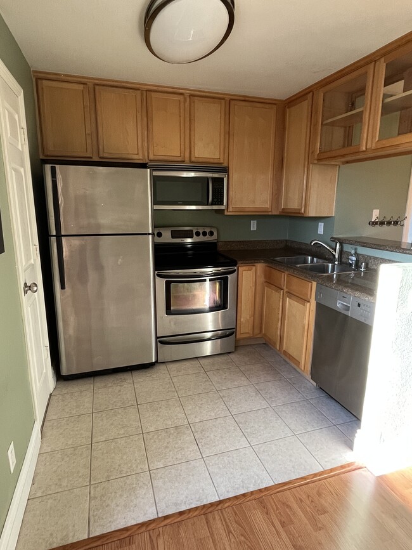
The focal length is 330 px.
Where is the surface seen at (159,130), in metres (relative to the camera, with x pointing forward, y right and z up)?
(2.87, -0.41, 1.27)

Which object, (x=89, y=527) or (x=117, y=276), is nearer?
(x=89, y=527)

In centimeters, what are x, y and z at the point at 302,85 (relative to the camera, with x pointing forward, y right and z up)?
(276, 82, 161)

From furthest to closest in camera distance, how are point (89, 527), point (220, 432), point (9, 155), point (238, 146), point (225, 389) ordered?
point (238, 146)
point (225, 389)
point (220, 432)
point (9, 155)
point (89, 527)

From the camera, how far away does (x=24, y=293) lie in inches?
71.5

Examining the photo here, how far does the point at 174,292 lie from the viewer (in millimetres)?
2838

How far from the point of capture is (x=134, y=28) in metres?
1.89

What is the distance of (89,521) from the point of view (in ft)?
4.81

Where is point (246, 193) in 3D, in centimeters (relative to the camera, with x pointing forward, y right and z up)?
(321, 40, 81)

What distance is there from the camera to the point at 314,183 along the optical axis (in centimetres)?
291

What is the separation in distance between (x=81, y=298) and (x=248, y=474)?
1.67m

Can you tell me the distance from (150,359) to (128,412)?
0.61 meters

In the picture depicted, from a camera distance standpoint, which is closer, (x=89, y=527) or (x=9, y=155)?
(x=89, y=527)

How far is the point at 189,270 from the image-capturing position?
110 inches

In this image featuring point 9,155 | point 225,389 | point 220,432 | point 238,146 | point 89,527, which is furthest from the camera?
point 238,146

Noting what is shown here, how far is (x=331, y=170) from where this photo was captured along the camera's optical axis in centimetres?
293

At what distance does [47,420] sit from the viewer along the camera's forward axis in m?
2.14

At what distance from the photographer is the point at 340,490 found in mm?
1633

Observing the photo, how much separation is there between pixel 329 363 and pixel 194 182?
6.59ft

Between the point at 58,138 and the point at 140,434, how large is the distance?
2.32 m

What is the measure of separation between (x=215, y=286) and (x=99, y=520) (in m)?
1.88

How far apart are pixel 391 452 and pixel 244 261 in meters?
1.79

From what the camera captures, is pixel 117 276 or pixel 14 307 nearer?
pixel 14 307
